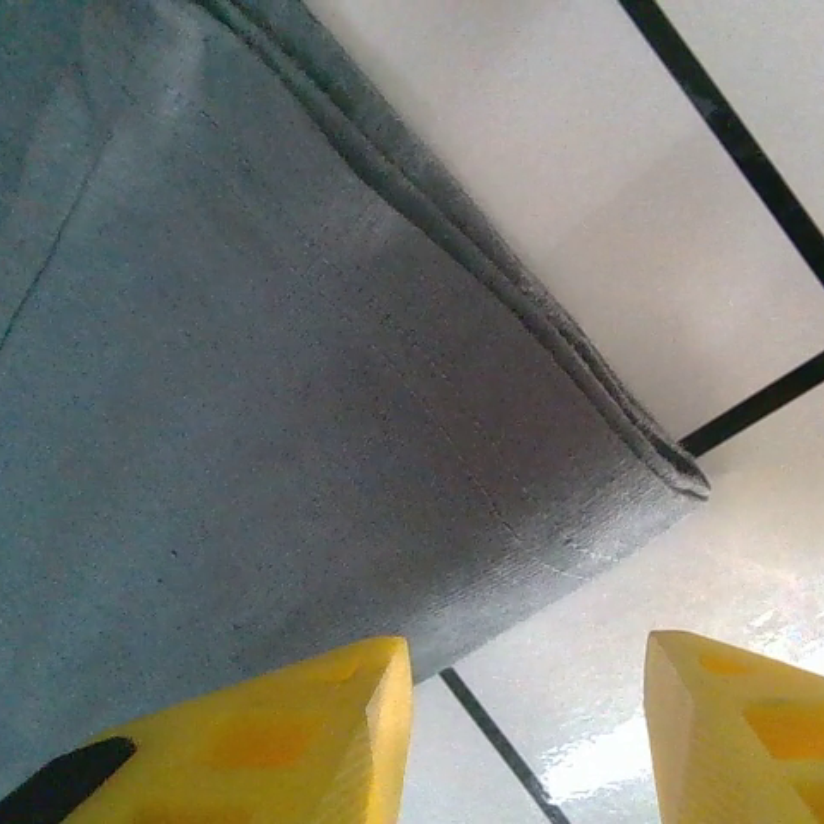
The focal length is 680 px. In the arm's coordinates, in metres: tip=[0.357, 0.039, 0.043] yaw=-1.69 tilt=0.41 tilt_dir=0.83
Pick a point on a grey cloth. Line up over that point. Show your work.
Grey cloth: at (285, 419)
Spot straight below the gripper: (583, 571)
Error right in the image ≈ -0.060 m
Error up in the image ≈ 0.025 m
Image right, in the arm's axes = (cos(yaw), sin(yaw)) = (cos(-1.69), sin(-1.69)) = (-0.119, -0.993)
Image up, in the arm's axes = (-sin(yaw), cos(yaw)) = (0.993, -0.119)
Move = error right × image right + error up × image up = -0.060 × (-0.119, -0.993) + 0.025 × (0.993, -0.119) = (0.032, 0.057) m
Target = tip + move = (0.357, 0.039) + (0.032, 0.057) = (0.389, 0.096) m
Length of the move = √(0.032² + 0.057²) = 0.065 m
Lined up to begin with (within 0.02 m)? 0.065 ≥ 0.02, so no
